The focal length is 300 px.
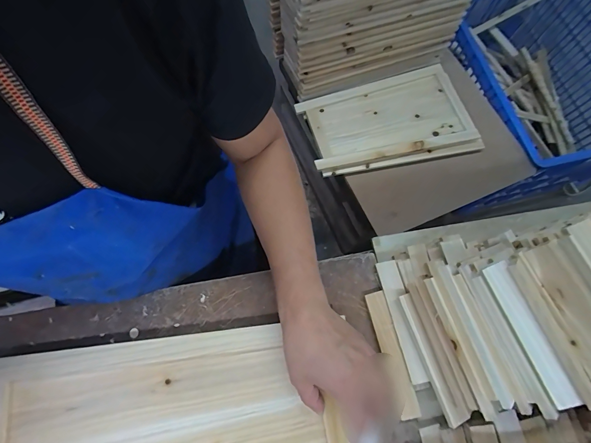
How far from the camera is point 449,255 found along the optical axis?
1.332 ft

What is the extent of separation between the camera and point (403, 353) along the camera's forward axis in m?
0.388

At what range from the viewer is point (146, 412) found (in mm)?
365

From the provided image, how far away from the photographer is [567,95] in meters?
1.280

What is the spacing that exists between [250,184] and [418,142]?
60.2 centimetres

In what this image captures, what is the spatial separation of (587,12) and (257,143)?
1.605 metres

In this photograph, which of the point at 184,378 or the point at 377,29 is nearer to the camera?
the point at 184,378

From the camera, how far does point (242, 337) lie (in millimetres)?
384

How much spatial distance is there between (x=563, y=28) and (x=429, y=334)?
166.3 centimetres

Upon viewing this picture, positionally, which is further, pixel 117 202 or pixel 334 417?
pixel 334 417

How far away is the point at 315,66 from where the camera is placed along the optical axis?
0.738 m

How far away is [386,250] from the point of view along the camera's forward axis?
1.478 feet

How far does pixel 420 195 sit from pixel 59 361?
2.600 ft

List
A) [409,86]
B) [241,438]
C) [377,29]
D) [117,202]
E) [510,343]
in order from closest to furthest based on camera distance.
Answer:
[117,202] → [510,343] → [241,438] → [377,29] → [409,86]

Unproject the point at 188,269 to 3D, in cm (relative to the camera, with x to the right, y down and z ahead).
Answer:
(-15.6, 7.0, 43.2)

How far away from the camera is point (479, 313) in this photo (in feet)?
1.125

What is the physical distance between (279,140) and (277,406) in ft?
1.081

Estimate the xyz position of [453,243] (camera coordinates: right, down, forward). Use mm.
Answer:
(217, 31, 407)

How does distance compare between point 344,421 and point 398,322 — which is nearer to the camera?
point 344,421

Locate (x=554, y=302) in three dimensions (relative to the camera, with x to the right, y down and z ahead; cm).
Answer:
(28.8, 9.1, 33.0)

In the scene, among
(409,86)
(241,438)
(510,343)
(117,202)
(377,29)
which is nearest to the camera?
(117,202)

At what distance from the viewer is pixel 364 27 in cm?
70.1

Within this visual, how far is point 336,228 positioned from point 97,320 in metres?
0.796
